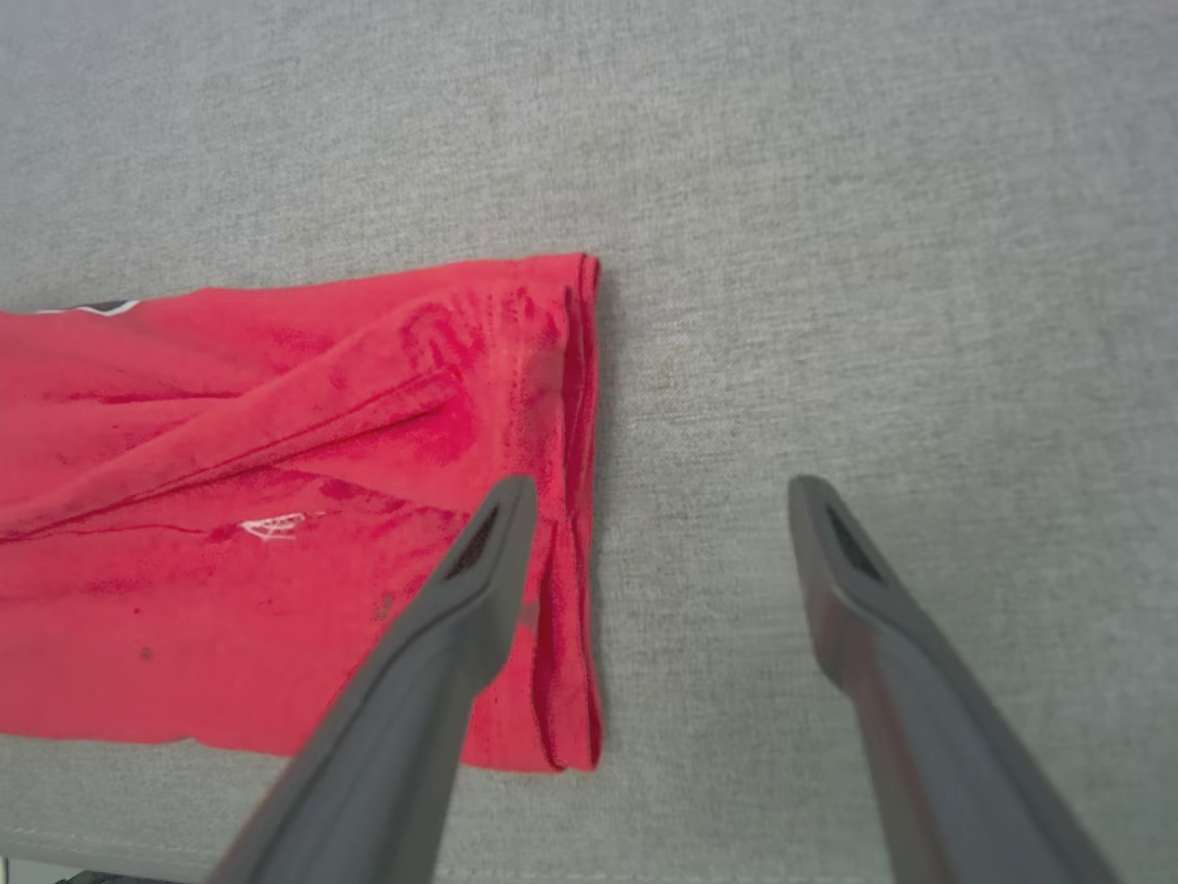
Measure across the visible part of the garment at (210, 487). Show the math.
Real span ~ 12.4 cm
Endpoints: (210, 290), (210, 744)
Span in the image = 744 - 290 = 454 px
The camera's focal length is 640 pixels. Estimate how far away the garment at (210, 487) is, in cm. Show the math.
Depth = focal length * real span / span in the image = 640 * 12.4 / 454 = 17.5 cm
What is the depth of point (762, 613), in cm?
14.5
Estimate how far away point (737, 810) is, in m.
0.140
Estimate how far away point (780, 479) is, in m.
0.149
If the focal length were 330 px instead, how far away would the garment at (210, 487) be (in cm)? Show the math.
Depth = focal length * real span / span in the image = 330 * 12.4 / 454 = 9.0 cm
